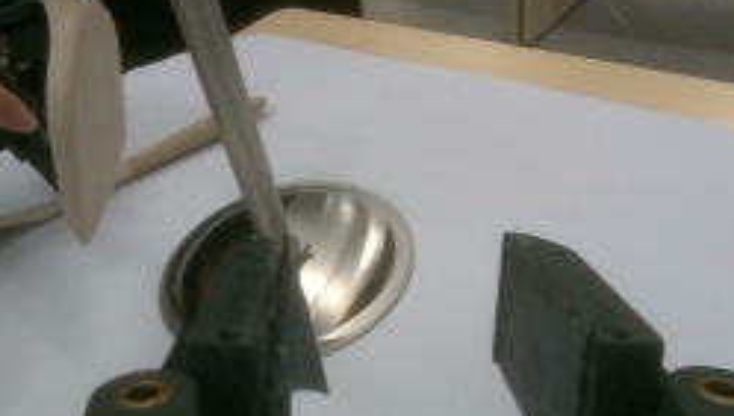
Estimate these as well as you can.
Which has the larger distance to the camera, the point at (x=529, y=148) or the point at (x=228, y=116)?

The farther one is the point at (x=529, y=148).

depth of the point at (x=579, y=166)

Roughly 40.2 cm.

Given the point at (x=732, y=131) and the point at (x=13, y=396), return the one farther from the camera.

The point at (x=732, y=131) is deeper.

